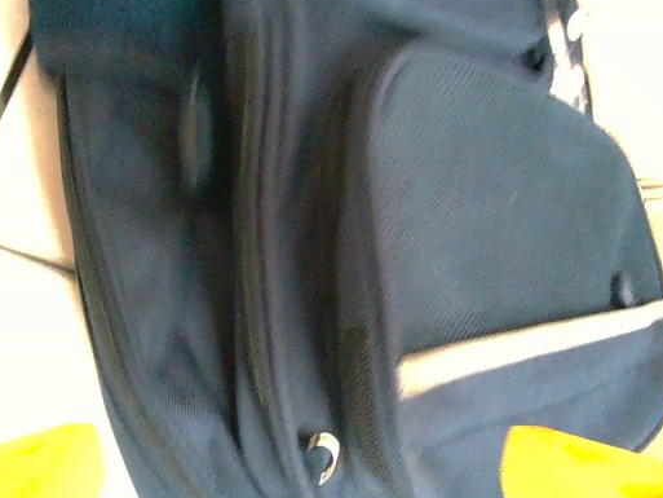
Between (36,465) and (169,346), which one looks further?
(169,346)

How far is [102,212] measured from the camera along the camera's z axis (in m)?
0.160

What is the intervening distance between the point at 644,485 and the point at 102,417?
16.7cm

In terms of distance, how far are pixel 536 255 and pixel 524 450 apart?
0.465 feet

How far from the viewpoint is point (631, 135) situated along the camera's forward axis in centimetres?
72.8

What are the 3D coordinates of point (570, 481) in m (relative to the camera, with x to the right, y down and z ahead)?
(0.034, 0.033, 0.074)

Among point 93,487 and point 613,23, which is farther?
point 613,23

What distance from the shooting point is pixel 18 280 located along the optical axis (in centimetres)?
16.1

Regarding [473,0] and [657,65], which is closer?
[473,0]

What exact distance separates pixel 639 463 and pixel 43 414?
0.550ft

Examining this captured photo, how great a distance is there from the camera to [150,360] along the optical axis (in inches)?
6.17

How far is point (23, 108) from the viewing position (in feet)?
0.545

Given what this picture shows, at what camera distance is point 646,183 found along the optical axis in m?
0.827

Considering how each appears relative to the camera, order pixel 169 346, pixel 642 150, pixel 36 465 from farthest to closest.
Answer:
pixel 642 150
pixel 169 346
pixel 36 465

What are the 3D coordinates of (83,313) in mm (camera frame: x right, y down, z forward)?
(-88, 23, 175)

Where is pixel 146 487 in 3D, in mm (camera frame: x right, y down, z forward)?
(-65, 84, 174)

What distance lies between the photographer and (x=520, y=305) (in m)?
0.203

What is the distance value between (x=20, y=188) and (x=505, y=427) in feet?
0.617

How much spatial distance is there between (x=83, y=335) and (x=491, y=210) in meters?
0.156

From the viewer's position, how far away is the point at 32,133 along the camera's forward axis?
168mm

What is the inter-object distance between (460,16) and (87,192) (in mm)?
164

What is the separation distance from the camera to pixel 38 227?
0.167m

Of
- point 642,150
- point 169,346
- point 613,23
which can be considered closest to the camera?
point 169,346
